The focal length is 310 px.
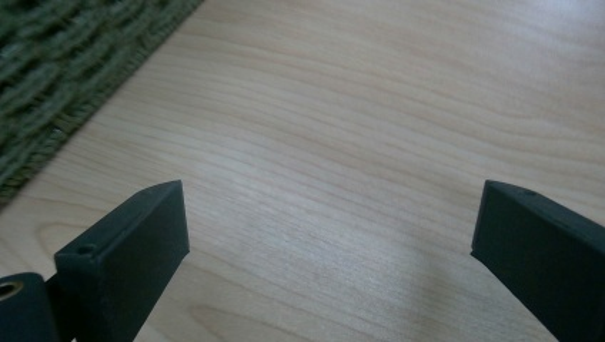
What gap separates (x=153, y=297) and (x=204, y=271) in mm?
38

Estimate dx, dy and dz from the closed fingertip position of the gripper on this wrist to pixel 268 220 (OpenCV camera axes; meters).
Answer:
(-0.021, 0.012, 0.006)

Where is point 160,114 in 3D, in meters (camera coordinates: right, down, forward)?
(-0.064, -0.025, 0.141)

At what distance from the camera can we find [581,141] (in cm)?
13.7

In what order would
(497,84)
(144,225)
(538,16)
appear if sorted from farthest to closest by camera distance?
(538,16)
(497,84)
(144,225)

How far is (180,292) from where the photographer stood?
0.349ft

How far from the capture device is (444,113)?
0.14m

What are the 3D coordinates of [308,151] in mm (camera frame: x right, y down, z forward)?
(3, -8, 133)

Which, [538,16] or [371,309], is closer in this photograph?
[371,309]

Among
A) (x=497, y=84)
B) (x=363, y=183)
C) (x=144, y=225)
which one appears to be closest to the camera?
(x=144, y=225)

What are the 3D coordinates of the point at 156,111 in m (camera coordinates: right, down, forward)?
(-0.067, -0.027, 0.142)

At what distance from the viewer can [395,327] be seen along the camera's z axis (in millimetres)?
102

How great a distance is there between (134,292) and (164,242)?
0.046 feet

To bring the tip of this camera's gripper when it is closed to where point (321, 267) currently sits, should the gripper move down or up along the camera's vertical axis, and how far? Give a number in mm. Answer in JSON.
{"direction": "down", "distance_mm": 28}

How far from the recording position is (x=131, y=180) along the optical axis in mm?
126

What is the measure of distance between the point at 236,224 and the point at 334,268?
0.04 metres

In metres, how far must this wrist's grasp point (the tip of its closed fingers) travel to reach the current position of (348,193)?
0.02

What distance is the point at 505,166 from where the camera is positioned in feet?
0.43

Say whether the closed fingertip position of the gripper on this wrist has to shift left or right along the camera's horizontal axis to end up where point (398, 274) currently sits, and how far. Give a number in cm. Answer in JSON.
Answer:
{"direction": "right", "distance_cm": 2.6}

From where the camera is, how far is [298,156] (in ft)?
0.43

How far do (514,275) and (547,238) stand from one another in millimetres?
14

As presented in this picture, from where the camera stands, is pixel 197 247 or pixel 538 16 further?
pixel 538 16

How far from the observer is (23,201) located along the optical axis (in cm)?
12.1

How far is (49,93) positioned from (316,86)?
0.11 metres

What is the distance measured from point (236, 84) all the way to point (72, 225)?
9.0cm

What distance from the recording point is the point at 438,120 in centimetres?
14.1

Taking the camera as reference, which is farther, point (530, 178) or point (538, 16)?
point (538, 16)
